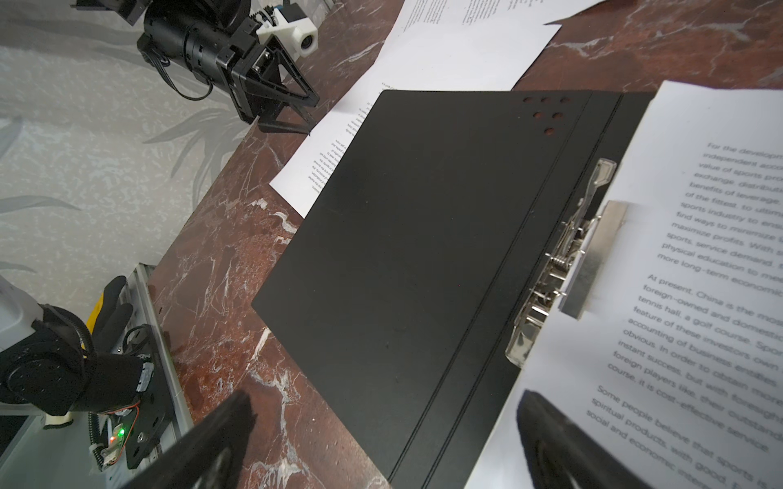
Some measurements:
1. In terms of the image's left and right, which way does the metal clip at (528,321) go to reach the black folder?
Left.
2. To move the metal clip at (528,321) onto the spot where the paper at (662,374) is, which way and how far in camera left/right, up/down and forward/back?
Right 4.5 centimetres, then down 1.4 centimetres, then back 3.9 centimetres.
3. The black folder doesn't move, so does the paper at (662,374) have to travel farther from the camera or closer to the camera to get to it?
Farther.
4. Image-space vertical direction needed to move the black folder onto the paper at (662,374): up or down?
Down.
